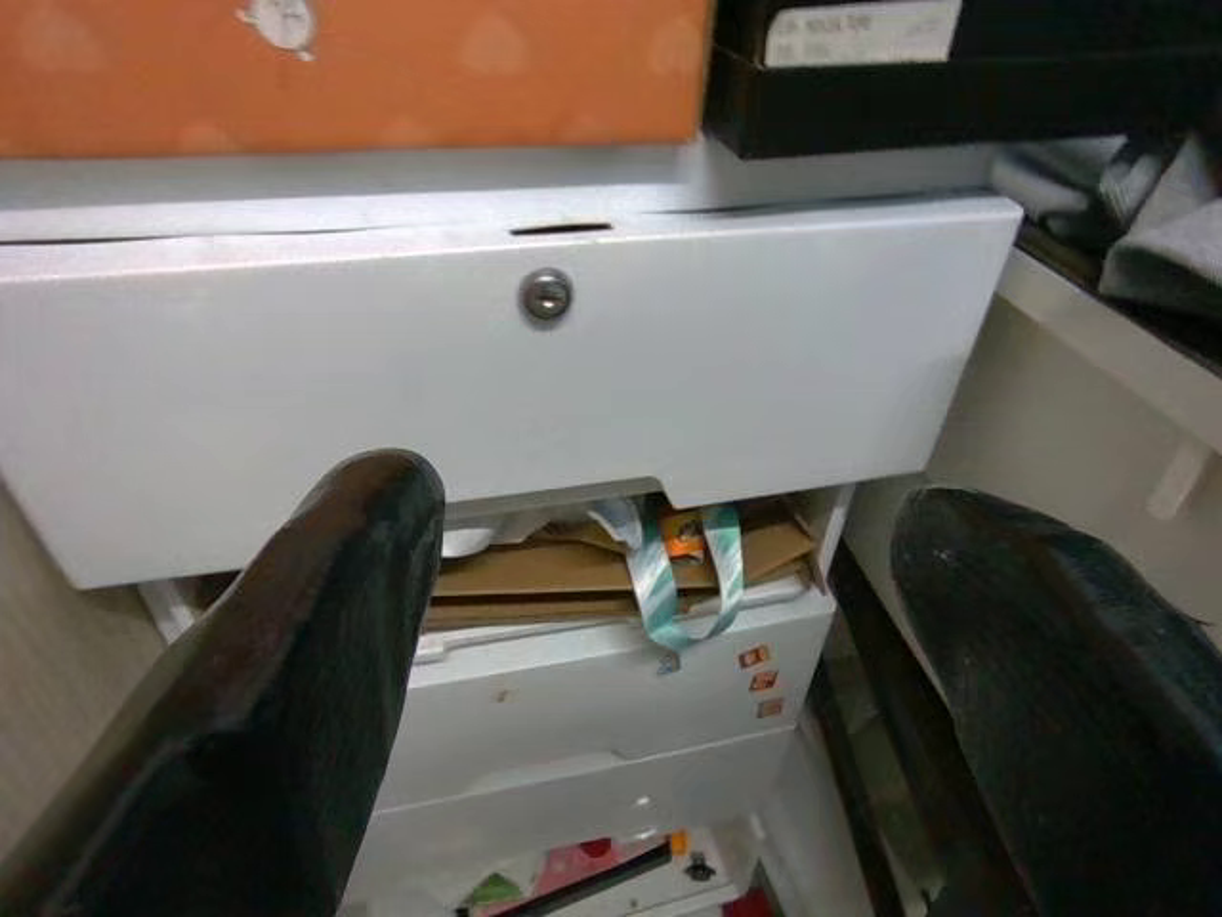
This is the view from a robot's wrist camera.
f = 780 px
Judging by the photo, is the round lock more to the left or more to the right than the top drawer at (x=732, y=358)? Left.
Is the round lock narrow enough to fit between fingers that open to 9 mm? Nope.
